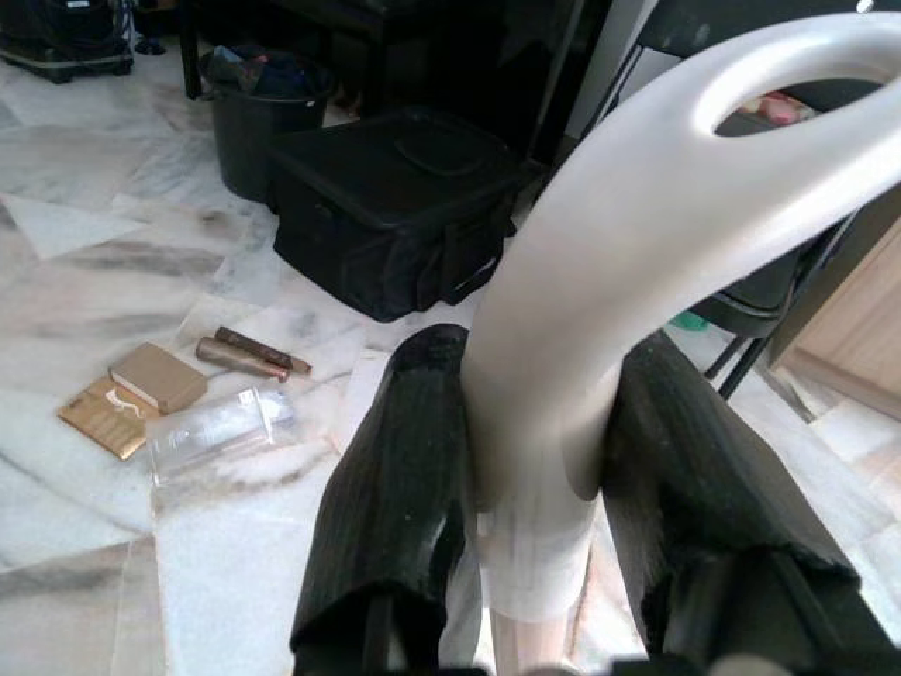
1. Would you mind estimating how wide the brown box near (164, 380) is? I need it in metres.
0.080 m
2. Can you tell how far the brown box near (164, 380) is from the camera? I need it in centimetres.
86.1 cm
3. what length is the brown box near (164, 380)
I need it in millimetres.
127 mm
